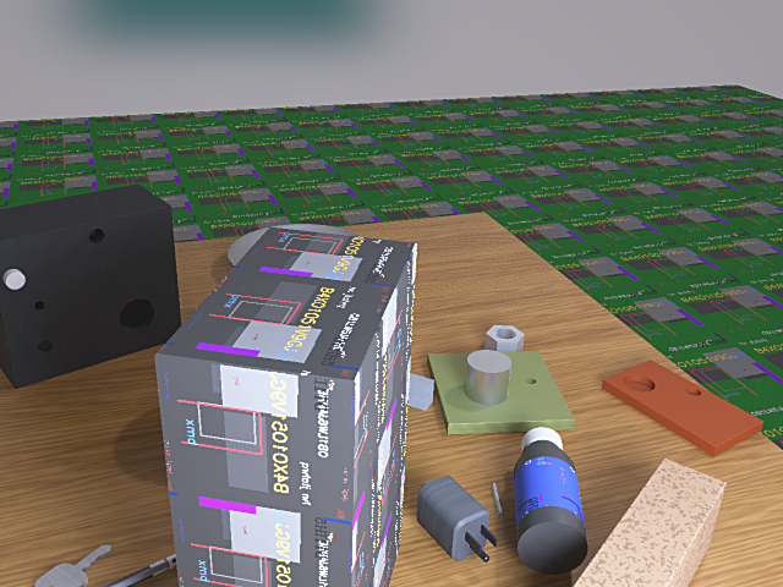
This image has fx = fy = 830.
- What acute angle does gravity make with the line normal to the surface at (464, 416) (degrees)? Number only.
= 0
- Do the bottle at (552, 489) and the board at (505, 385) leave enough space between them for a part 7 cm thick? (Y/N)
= N
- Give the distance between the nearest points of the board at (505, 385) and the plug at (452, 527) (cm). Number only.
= 9
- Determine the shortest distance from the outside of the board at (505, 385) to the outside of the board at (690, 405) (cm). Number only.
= 4
